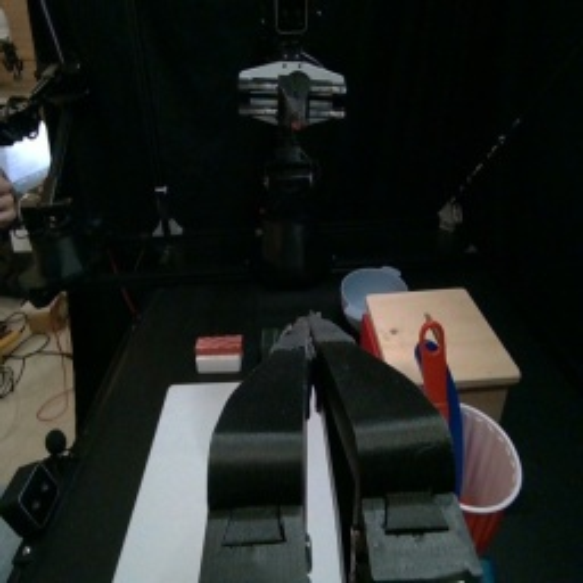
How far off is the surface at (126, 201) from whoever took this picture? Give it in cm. I'd say 85 cm.
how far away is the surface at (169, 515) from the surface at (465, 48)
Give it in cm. Roughly 83 cm in a straight line.
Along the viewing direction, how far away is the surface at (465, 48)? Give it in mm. Roughly 744 mm from the viewpoint.
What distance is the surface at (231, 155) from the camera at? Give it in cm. It's 81 cm away.
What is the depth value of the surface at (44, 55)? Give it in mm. Roughly 740 mm.
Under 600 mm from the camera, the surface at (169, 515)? Yes
